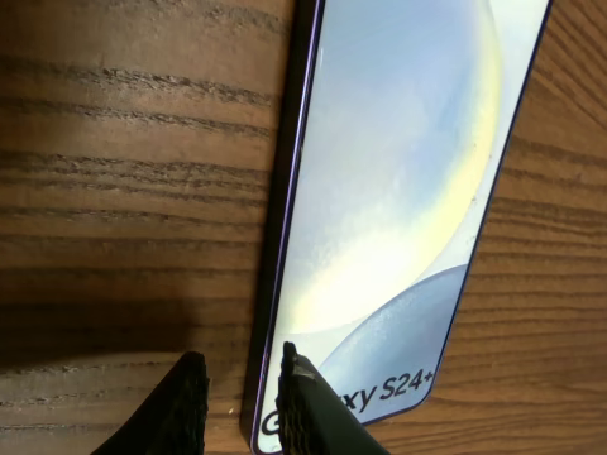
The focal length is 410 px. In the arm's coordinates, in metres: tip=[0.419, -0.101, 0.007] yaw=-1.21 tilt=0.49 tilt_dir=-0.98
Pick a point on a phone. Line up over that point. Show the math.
Phone: at (410, 68)
Where the gripper would land: (220, 340)
Offset right in the image ≈ 0.046 m
Offset up in the image ≈ 0.067 m
Image right, in the arm's axes = (cos(yaw), sin(yaw)) = (cos(-1.21), sin(-1.21)) = (0.353, -0.936)
Image up, in the arm's axes = (-sin(yaw), cos(yaw)) = (0.936, 0.353)
Move = offset right × image right + offset up × image up = 0.046 × (0.353, -0.936) + 0.067 × (0.936, 0.353) = (0.079, -0.019) m
Target = tip + move = (0.419, -0.101) + (0.079, -0.019) = (0.498, -0.120) m
Length of the move = √(0.079² + (-0.019)²) = 0.081 m
Lined up before moving (within 0.02 m)? 0.081 ≥ 0.02, so no
